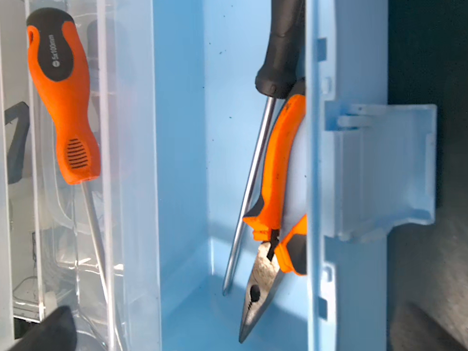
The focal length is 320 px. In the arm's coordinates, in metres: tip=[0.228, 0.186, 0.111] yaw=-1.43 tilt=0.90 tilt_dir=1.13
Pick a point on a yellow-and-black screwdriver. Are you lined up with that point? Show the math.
Yellow-and-black screwdriver: at (276, 78)
Going straight down, the gripper lands at: (370, 251)
Error right in the image: about -0.041 m
Error up in the image: about 0.084 m
Image right, in the arm's axes = (cos(yaw), sin(yaw)) = (cos(-1.43), sin(-1.43)) = (0.140, -0.990)
Image up, in the arm's axes = (-sin(yaw), cos(yaw)) = (0.990, 0.140)
Move = error right * image right + error up * image up = -0.041 * (0.140, -0.990) + 0.084 * (0.990, 0.140) = (0.077, 0.052) m
Goal = tip + move = (0.228, 0.186) + (0.077, 0.052) = (0.305, 0.238) m
Length of the move = sqrt(0.077^2 + 0.052^2) = 0.093 m
Lined up (within 0.02 m)? 0.093 >= 0.02, so no
